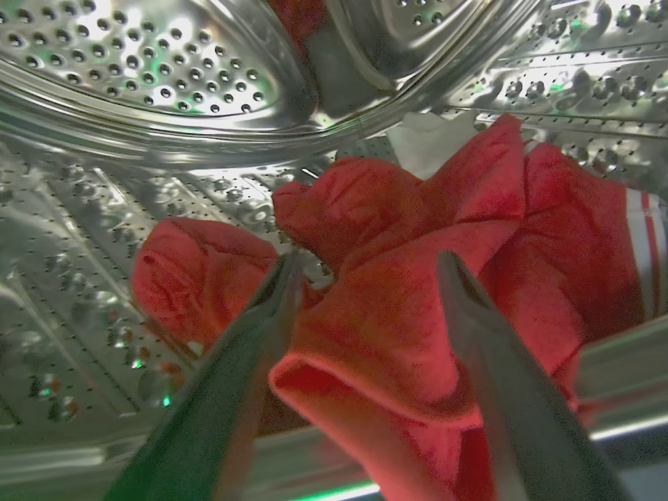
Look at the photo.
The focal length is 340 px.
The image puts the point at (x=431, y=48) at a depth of 299 mm.
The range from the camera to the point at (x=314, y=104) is 332 mm.
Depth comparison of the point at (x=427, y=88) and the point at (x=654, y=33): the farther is the point at (x=427, y=88).
